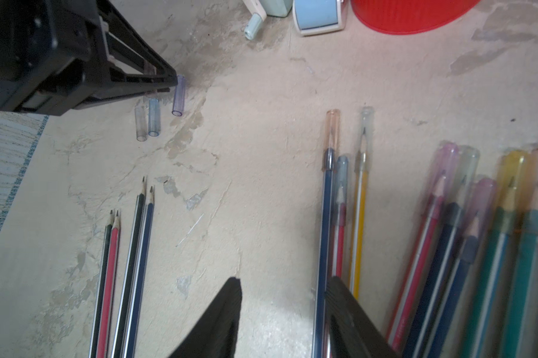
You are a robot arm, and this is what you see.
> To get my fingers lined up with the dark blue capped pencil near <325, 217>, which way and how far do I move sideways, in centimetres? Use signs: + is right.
+2.9
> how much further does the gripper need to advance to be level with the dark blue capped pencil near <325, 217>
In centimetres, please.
5.7
